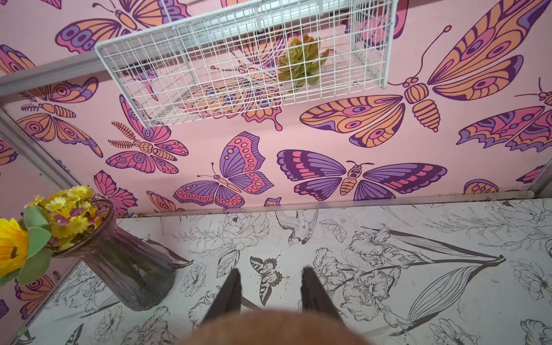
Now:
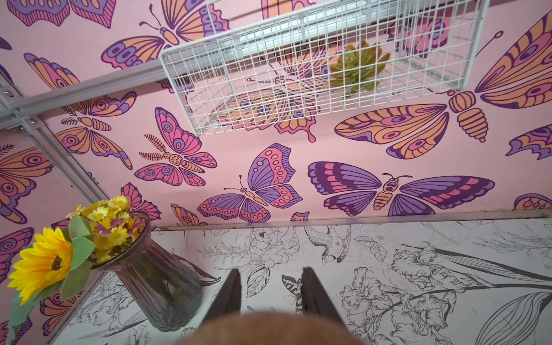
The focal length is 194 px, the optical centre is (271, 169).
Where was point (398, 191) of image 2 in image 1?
[362, 177]
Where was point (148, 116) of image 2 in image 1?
[113, 103]
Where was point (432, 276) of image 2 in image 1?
[383, 254]
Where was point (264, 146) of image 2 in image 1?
[233, 134]
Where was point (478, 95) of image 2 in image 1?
[430, 87]
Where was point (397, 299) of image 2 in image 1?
[350, 275]
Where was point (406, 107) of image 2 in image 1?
[365, 97]
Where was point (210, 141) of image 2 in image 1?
[179, 130]
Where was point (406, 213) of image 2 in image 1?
[370, 198]
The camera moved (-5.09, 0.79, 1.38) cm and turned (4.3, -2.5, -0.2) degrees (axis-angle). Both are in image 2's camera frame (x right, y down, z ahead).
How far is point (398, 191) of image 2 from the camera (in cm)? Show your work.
Match in image 1: (362, 177)
Lens distortion: small
With the camera's turn undone = (362, 177) rotated by (-4.3, 2.5, 0.2) degrees = (373, 192)
Disparity in x = 373 - 398 = -25 px
Pixels from centre = 373 - 271 = 102 px
Depth = (focal length * move right - pixels from centre * move ahead) / disparity = (194 * (-5.09) - 102 * 1.38) / (-25) = (-987.46 - 140.76) / (-25) = -1128.22 / (-25) = 45.1 cm
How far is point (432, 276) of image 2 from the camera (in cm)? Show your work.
Match in image 1: (383, 254)
Lens distortion: small, but non-square pixels can throw off triangulation
Estimated depth ≈ 34.8 cm
